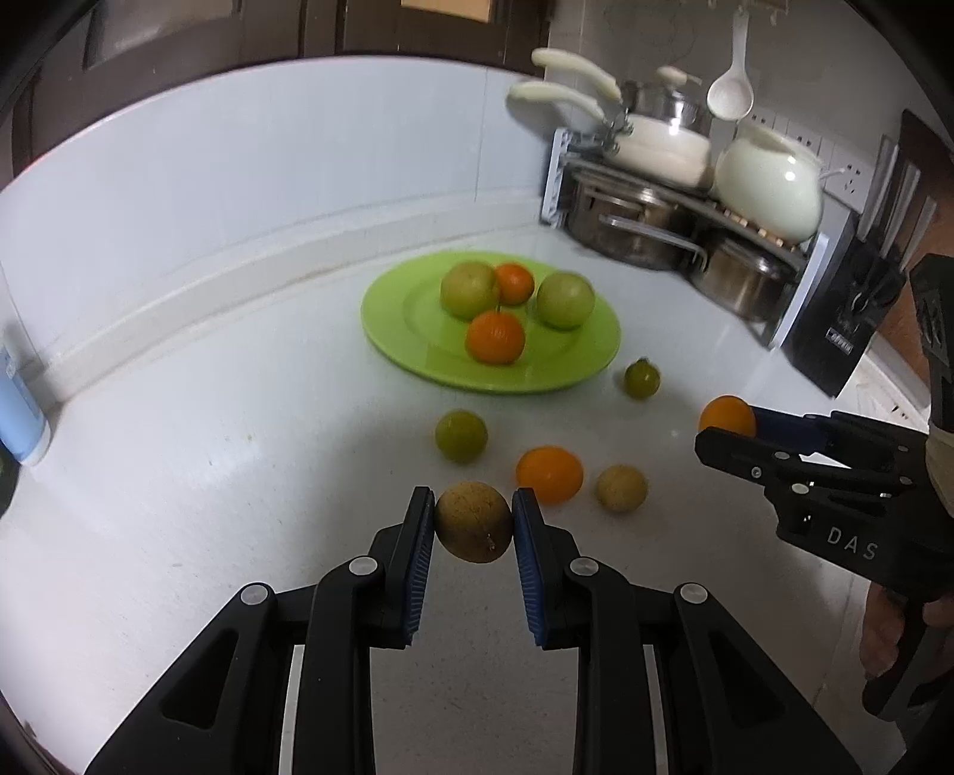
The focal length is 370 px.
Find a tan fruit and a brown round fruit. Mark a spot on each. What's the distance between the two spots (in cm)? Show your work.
Tan fruit: at (620, 489), depth ≈ 18.1 cm
Brown round fruit: at (474, 521), depth ≈ 10.8 cm
Gap in the image plane ≈ 7.9 cm
Depth gap = 18.1 - 10.8 = 7.3 cm
Distance = sqrt(gap in the image plane^2 + depth gap^2) = sqrt(7.9^2 + 7.3^2) = 10.8 cm
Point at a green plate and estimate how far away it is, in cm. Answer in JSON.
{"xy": [418, 351], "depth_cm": 25.6}
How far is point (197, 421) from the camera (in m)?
0.212
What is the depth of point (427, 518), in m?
0.104
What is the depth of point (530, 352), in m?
0.282
